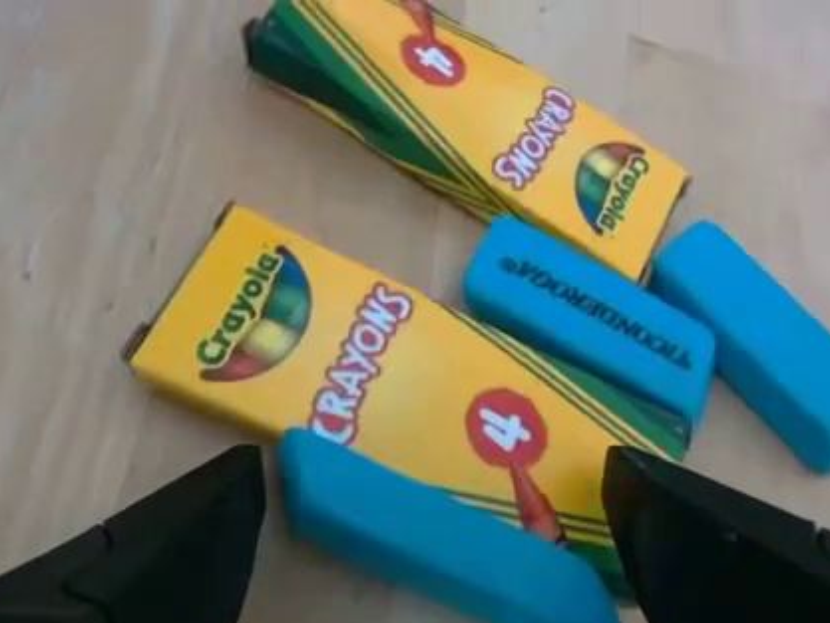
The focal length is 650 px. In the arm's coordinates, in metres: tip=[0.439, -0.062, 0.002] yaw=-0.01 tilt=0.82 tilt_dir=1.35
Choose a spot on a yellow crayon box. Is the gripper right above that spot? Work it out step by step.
Yellow crayon box: pixel (464, 116)
Going straight down, the gripper lands at: (429, 471)
Offset right in the image: about 0.006 m
Offset up in the image: about 0.072 m
Image right, in the arm's axes = (cos(yaw), sin(yaw)) = (cos(-0.01), sin(-0.01)) = (1.000, -0.010)
Image up, in the arm's axes = (-sin(yaw), cos(yaw)) = (0.010, 1.000)
Move = offset right * image right + offset up * image up = 0.006 * (1.000, -0.010) + 0.072 * (0.010, 1.000) = (0.007, 0.072) m
Goal = tip + move = (0.439, -0.062) + (0.007, 0.072) = (0.446, 0.010) m
Length of the move = sqrt(0.007^2 + 0.072^2) = 0.072 m
Lined up (within 0.02 m)? 0.072 >= 0.02, so no
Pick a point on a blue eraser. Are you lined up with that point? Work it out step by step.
Blue eraser: pixel (379, 518)
Going straight down, the gripper lands at: (429, 471)
Offset right in the image: about -0.011 m
Offset up in the image: about -0.009 m
Image right, in the arm's axes = (cos(yaw), sin(yaw)) = (cos(-0.01), sin(-0.01)) = (1.000, -0.010)
Image up, in the arm's axes = (-sin(yaw), cos(yaw)) = (0.010, 1.000)
Move = offset right * image right + offset up * image up = -0.011 * (1.000, -0.010) + (-0.009) * (0.010, 1.000) = (-0.011, -0.009) m
Goal = tip + move = (0.439, -0.062) + (-0.011, -0.009) = (0.428, -0.071) m
Length of the move = sqrt((-0.011)^2 + (-0.009)^2) = 0.014 m
Lined up (within 0.02 m)? 0.014 < 0.02, so yes
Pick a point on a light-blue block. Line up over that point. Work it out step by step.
Light-blue block: pixel (544, 291)
Going straight down, the gripper lands at: (429, 471)
Offset right in the image: about 0.022 m
Offset up in the image: about 0.035 m
Image right, in the arm's axes = (cos(yaw), sin(yaw)) = (cos(-0.01), sin(-0.01)) = (1.000, -0.010)
Image up, in the arm's axes = (-sin(yaw), cos(yaw)) = (0.010, 1.000)
Move = offset right * image right + offset up * image up = 0.022 * (1.000, -0.010) + 0.035 * (0.010, 1.000) = (0.022, 0.035) m
Goal = tip + move = (0.439, -0.062) + (0.022, 0.035) = (0.461, -0.027) m
Length of the move = sqrt(0.022^2 + 0.035^2) = 0.041 m
Lined up before the move (within 0.02 m)? 0.041 >= 0.02, so no
